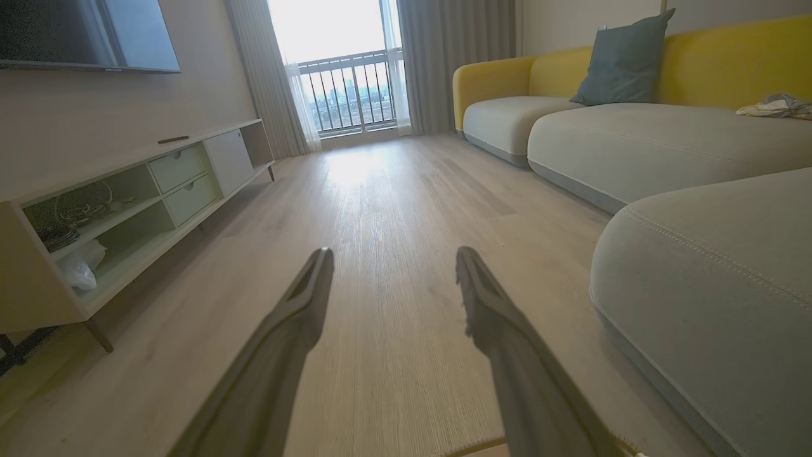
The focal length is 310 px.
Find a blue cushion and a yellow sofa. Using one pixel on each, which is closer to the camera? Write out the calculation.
Blue cushion: pixel (624, 60), depth ≈ 150.7 cm
Yellow sofa: pixel (495, 79), depth ≈ 267.7 cm
Compare the depths: 150.7 < 267.7
Closer: blue cushion
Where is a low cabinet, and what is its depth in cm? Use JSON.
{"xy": [127, 190], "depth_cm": 117.2}
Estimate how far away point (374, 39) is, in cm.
335.1
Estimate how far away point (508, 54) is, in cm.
339.3
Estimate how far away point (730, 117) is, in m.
0.941
